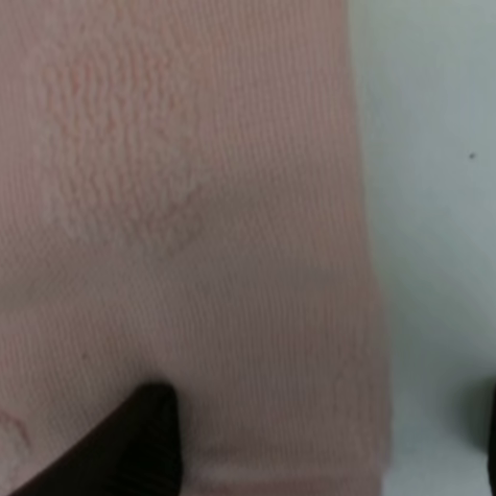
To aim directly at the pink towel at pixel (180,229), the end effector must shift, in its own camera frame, up.
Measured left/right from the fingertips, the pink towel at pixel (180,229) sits 0.027 metres left.
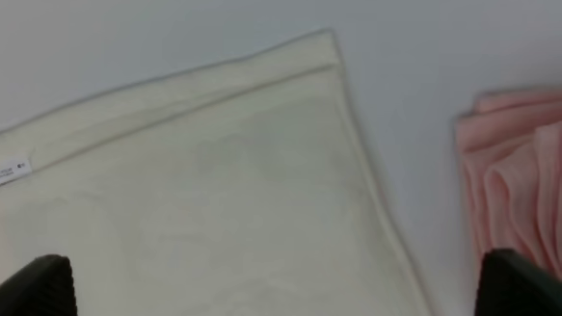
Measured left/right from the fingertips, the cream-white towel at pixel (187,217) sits 0.042 metres left.
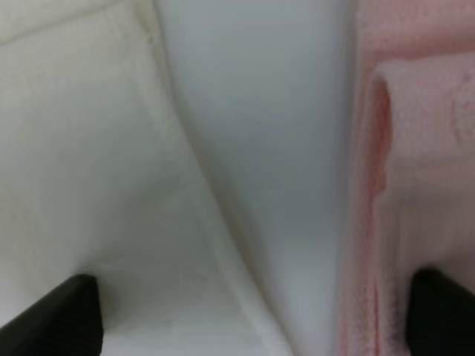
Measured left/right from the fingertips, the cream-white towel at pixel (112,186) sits 0.036 metres left.
